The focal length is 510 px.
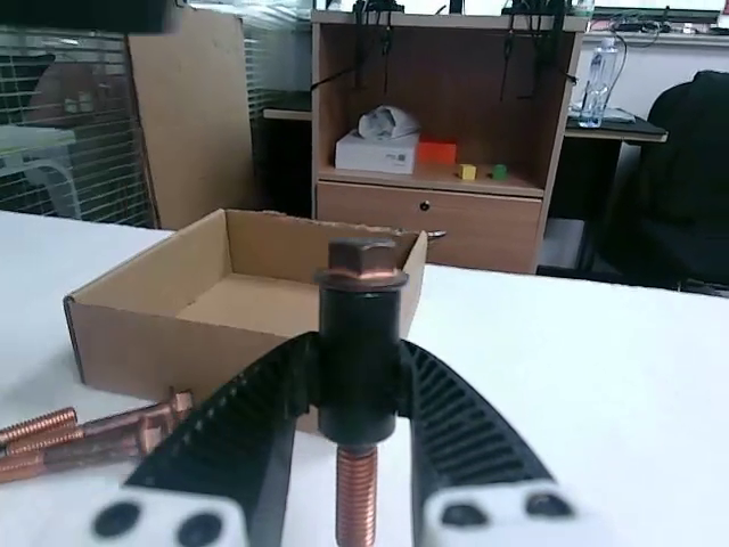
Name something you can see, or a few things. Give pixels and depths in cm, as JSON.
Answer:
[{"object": "sleeve", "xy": [358, 325], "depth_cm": 11.9}, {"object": "cardboard box", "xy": [137, 313], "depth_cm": 23.8}]

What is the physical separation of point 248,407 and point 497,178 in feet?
3.926

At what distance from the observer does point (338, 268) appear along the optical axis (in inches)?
4.82

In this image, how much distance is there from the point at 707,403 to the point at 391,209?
97.1cm

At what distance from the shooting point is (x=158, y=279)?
31.3 centimetres

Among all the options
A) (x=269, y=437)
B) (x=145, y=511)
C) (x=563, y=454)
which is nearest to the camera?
(x=145, y=511)

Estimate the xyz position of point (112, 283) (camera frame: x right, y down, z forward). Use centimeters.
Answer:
(-13.9, 0.5, 27.2)

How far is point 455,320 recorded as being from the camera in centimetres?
35.6

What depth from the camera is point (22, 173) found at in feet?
3.233

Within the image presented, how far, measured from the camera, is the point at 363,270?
0.390 ft

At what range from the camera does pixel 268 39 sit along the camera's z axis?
1765 mm

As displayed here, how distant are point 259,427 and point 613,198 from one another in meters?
2.058

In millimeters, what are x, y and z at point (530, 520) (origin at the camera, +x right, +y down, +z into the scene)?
(22, 35, 73)

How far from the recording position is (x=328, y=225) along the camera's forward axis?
369mm

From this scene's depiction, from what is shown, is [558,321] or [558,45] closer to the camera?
[558,321]

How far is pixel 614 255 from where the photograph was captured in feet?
6.500

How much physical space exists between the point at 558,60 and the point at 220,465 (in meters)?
1.153

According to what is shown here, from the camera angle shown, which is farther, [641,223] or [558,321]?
[641,223]
